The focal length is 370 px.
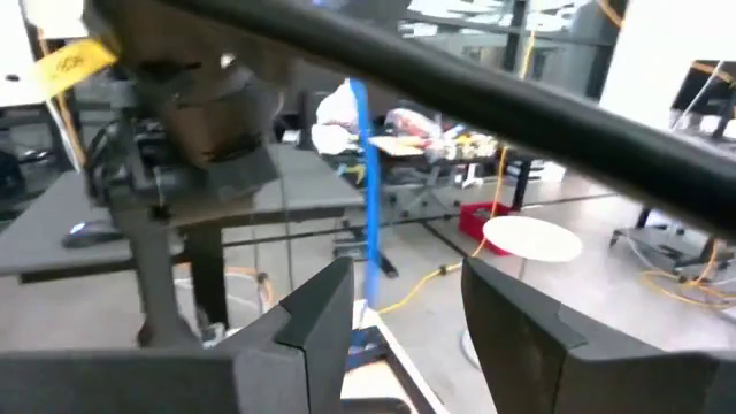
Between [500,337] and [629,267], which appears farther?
[629,267]

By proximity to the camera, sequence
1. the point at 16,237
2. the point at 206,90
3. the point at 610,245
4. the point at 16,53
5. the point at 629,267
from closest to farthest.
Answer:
the point at 206,90 < the point at 16,237 < the point at 16,53 < the point at 629,267 < the point at 610,245

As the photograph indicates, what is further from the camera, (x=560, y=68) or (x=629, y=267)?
(x=560, y=68)

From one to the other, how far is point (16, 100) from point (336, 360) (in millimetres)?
3182

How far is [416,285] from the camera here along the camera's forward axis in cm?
240.6

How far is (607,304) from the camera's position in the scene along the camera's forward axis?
7.611 feet

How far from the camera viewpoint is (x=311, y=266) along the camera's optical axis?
2.525 meters

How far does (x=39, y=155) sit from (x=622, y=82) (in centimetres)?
604.1

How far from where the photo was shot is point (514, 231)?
168.5 centimetres

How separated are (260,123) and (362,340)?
63.4 centimetres

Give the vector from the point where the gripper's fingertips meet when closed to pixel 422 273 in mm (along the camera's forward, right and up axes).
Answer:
(2437, 317, -429)

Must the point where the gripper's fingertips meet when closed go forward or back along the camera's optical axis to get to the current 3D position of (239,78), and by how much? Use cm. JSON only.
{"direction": "forward", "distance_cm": 5.4}

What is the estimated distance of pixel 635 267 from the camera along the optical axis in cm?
276.8

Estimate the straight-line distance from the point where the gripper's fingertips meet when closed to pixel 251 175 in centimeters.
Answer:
12.7

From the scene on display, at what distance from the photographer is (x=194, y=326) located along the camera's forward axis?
2.357 ft

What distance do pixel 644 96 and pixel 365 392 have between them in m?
5.125

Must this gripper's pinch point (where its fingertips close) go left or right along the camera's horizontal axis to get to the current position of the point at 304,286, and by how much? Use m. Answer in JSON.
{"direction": "left", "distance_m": 0.026}

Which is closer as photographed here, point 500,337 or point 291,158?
point 500,337

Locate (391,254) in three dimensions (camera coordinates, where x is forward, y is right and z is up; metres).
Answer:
(2.760, 0.124, -0.347)

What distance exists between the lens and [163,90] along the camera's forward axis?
5.79 inches

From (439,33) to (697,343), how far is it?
3.336 metres

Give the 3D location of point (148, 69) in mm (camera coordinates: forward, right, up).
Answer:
(138, -85, 52)

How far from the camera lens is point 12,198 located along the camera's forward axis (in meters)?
2.560

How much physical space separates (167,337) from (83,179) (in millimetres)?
869

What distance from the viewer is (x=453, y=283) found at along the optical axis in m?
2.447

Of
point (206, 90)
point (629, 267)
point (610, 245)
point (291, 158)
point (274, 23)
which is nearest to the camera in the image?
point (274, 23)

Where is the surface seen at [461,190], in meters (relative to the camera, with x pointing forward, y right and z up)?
(3.968, 0.930, 0.190)
